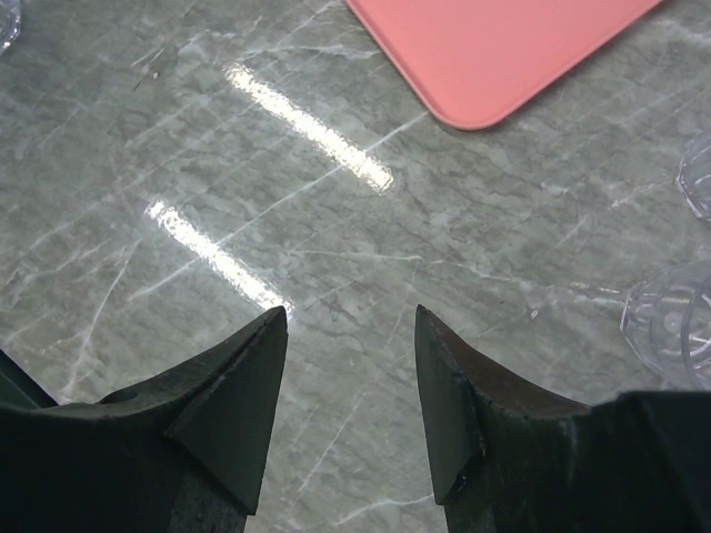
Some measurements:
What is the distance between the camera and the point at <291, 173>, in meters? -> 0.316 m
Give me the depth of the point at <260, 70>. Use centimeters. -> 32.1 cm
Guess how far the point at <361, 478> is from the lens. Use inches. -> 12.0 in
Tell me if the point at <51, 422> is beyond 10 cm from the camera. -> no
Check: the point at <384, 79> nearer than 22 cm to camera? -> no
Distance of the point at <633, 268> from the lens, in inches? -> 11.0 in
